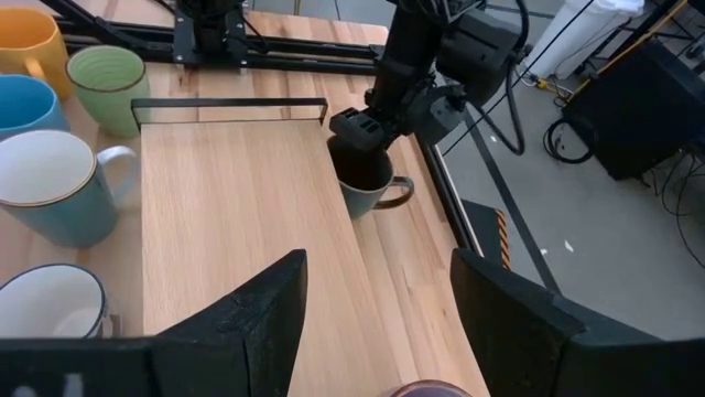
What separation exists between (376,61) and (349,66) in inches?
2.95

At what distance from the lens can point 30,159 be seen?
354 mm

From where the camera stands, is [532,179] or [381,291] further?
[532,179]

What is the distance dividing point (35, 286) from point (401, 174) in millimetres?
500

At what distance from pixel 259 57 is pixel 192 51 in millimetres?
115

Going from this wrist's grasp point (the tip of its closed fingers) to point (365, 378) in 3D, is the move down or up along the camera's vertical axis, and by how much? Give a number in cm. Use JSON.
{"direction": "down", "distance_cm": 13.2}

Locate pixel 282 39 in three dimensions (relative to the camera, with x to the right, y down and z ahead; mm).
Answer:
(-137, -325, 716)

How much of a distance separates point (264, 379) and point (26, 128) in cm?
48.1

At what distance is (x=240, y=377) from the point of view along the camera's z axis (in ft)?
0.188

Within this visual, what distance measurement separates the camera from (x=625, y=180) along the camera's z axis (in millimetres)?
2230

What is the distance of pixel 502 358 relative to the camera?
3.07 inches

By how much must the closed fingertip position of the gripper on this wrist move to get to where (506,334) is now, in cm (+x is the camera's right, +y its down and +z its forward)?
(2.3, 1.0, -3.3)

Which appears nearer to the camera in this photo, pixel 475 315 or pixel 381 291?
pixel 475 315

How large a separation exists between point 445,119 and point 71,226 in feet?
1.400

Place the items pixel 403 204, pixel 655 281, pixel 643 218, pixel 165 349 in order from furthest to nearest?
pixel 643 218 > pixel 655 281 > pixel 403 204 > pixel 165 349

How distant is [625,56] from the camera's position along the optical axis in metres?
1.933

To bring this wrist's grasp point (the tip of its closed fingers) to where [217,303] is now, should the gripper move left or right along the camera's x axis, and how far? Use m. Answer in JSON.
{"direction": "left", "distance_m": 0.037}

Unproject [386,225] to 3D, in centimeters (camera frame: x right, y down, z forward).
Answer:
(5.6, 3.8, 56.9)

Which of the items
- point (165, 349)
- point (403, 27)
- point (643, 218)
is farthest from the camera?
point (643, 218)

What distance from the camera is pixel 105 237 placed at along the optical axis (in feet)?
1.448

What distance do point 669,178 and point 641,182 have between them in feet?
0.717

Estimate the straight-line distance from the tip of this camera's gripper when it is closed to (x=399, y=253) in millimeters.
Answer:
448

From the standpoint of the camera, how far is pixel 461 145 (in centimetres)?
201.0

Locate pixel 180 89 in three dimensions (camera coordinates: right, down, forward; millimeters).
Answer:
(-287, -187, 599)

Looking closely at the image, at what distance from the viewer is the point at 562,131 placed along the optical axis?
225.2 centimetres

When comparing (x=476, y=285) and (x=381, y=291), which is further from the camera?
(x=381, y=291)

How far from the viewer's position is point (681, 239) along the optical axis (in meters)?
2.072
